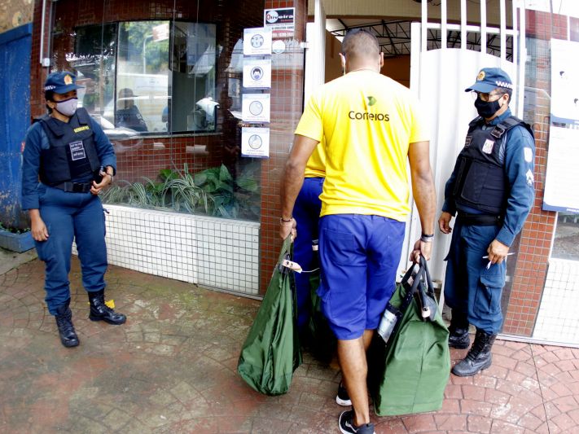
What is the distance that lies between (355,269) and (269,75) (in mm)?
2056

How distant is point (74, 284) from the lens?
451 cm

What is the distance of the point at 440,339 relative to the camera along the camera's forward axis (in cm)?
252

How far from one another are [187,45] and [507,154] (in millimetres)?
3514

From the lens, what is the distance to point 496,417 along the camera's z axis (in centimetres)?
277

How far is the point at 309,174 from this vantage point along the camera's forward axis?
3.00 m

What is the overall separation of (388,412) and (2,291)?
3.76 meters

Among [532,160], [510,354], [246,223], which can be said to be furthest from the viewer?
[246,223]

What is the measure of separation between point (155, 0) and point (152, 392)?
4.11 metres

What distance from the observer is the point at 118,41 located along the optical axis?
5395 millimetres

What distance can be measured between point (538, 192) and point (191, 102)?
11.0 ft

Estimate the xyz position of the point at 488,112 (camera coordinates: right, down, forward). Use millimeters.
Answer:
(1228, -644, 2961)

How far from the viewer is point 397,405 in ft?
8.20

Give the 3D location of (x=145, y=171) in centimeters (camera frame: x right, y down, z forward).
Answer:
(-158, -50, 521)

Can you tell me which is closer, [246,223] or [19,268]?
[246,223]

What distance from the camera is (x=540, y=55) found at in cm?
329

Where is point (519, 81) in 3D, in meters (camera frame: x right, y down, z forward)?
(1.60, -0.94, 3.35)

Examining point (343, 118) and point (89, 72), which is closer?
point (343, 118)

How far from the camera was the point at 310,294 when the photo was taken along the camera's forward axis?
3.25 metres

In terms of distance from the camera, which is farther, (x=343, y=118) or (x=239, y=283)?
(x=239, y=283)

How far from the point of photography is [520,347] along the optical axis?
11.5 ft

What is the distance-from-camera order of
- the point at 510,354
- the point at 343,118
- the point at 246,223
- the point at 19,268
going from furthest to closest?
the point at 19,268
the point at 246,223
the point at 510,354
the point at 343,118

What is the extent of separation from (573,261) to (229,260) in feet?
8.93
